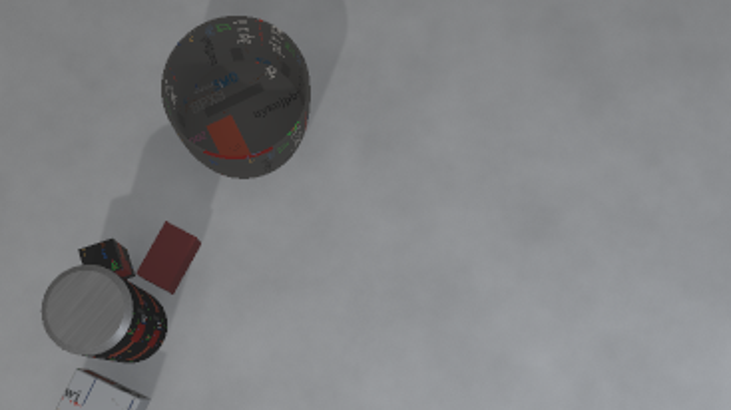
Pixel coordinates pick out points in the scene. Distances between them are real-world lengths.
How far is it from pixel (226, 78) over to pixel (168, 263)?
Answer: 5.9 in
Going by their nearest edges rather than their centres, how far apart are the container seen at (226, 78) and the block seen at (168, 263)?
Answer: 1.9 in
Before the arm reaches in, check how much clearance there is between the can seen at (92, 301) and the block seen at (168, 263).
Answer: 0.3 in
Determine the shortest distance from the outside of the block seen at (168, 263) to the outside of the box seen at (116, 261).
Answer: 0.2 in
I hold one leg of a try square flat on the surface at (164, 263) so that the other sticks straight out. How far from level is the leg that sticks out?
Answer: 90 deg
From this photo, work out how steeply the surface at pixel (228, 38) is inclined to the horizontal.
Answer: 88 deg
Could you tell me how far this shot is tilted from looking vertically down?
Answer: 12 deg
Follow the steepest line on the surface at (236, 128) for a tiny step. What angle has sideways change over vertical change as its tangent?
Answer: 90 deg
